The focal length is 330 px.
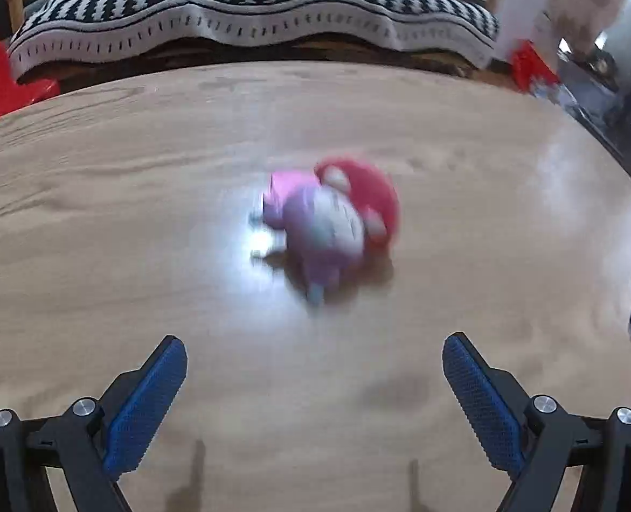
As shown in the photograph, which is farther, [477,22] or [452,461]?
[477,22]

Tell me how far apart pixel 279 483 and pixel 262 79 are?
0.36 meters

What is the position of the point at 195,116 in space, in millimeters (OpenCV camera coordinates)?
(-109, -127, 269)

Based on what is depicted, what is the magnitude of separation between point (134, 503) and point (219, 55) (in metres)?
0.96

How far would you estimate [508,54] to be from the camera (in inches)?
64.07

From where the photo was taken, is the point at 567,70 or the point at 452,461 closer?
the point at 452,461

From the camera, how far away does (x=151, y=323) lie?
0.522 ft

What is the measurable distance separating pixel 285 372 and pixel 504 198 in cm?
23.5

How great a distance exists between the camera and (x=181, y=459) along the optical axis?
0.12 meters

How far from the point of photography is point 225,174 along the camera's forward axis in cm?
22.9

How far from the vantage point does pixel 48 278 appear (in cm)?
16.1

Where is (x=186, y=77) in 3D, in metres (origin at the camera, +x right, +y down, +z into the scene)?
(-0.145, -0.201, 0.314)

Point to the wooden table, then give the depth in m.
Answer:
(95, 220), 0.191 m

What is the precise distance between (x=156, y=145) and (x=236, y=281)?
0.491 feet

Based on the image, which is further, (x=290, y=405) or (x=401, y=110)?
(x=401, y=110)

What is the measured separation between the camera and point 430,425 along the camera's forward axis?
14.6cm

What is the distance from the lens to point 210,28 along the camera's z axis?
2.290ft

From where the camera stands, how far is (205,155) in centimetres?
23.9
